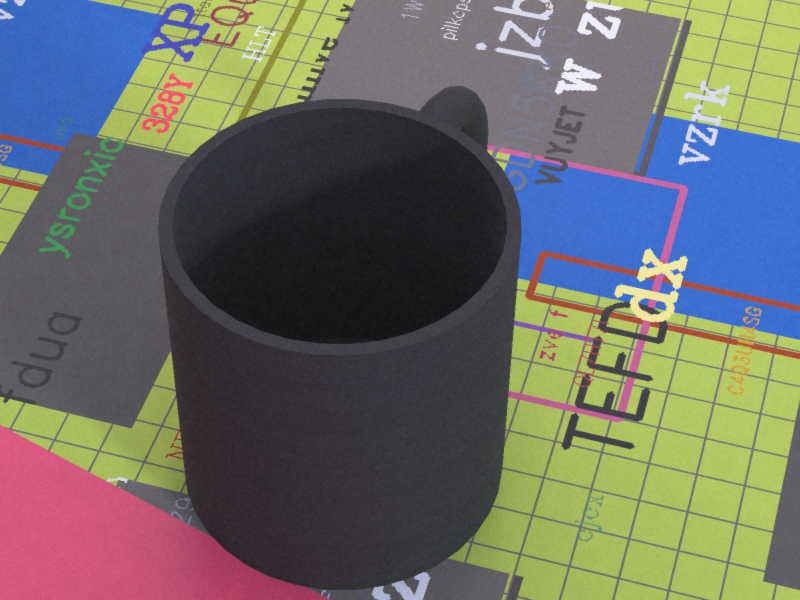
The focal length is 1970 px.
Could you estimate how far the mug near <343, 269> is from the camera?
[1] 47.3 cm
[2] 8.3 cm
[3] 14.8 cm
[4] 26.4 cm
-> [1]
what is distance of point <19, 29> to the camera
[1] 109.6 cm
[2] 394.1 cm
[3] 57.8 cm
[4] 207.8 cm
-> [3]
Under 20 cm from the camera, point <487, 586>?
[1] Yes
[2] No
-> [2]
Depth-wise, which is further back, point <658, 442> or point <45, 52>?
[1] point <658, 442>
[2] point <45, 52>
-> [2]
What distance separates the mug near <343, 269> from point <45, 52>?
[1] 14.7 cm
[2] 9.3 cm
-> [1]
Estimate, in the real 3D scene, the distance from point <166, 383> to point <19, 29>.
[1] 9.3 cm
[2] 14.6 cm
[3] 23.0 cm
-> [2]
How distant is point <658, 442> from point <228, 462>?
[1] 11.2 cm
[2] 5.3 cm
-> [1]
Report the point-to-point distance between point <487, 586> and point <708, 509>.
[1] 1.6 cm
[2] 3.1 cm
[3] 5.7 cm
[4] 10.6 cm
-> [3]
